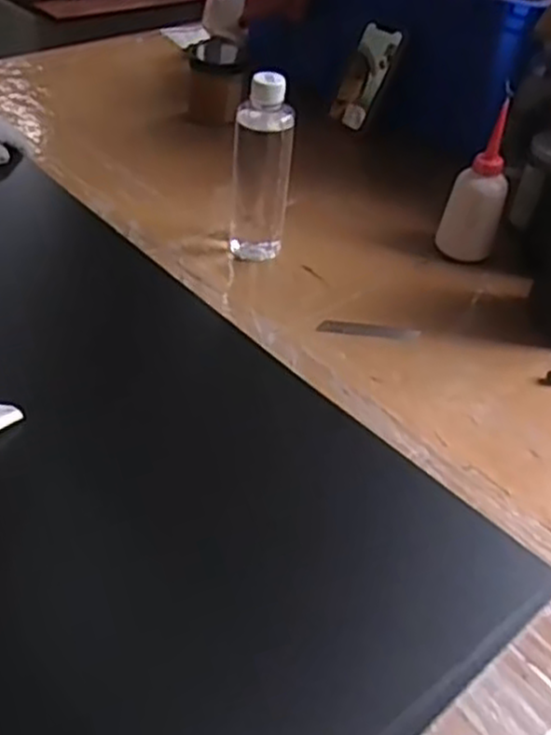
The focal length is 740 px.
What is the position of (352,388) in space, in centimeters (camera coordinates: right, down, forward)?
(6.9, 1.9, 67.0)

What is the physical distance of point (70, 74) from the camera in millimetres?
1317

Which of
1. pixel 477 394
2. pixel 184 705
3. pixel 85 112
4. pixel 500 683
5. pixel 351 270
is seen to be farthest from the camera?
pixel 85 112

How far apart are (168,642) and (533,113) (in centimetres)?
88.0

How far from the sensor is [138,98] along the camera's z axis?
1307 mm

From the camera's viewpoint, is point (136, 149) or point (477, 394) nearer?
point (477, 394)

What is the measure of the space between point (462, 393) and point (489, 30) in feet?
1.880

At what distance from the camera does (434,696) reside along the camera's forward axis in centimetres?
44.9

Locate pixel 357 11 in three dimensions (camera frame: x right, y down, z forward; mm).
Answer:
(121, -531, 1110)

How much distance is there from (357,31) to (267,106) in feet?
1.570

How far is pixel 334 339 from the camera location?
0.732 metres

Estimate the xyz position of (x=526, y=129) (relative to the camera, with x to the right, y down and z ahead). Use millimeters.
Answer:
(352, -337, 1070)

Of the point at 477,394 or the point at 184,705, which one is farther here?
the point at 184,705

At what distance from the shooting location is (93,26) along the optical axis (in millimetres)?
1378

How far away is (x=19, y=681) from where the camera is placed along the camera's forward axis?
97.1cm

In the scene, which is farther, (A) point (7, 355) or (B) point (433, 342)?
(A) point (7, 355)

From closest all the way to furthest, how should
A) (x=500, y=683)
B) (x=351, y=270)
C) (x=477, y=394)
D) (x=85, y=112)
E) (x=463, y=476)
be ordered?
(x=500, y=683), (x=463, y=476), (x=477, y=394), (x=351, y=270), (x=85, y=112)

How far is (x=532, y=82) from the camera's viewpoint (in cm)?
104.4

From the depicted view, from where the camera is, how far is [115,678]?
96.0cm

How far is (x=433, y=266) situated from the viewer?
0.852 meters

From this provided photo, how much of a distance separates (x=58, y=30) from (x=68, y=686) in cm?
110.9

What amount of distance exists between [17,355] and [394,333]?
521 mm

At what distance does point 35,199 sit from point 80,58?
54.2 centimetres
